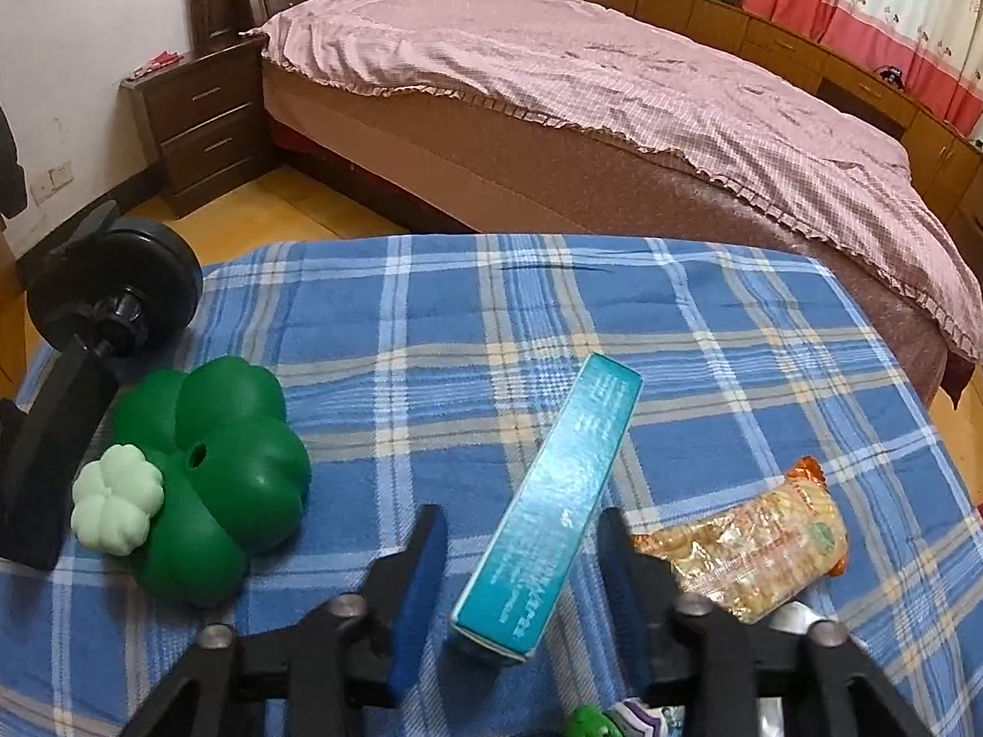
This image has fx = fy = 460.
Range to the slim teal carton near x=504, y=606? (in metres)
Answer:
Approx. 0.090 metres
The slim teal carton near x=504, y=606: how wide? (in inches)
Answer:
Approx. 0.7 inches
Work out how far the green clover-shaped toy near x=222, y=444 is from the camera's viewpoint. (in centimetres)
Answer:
Approx. 12.5 centimetres
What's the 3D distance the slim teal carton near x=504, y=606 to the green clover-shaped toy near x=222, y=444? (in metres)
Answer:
Approx. 0.104 metres
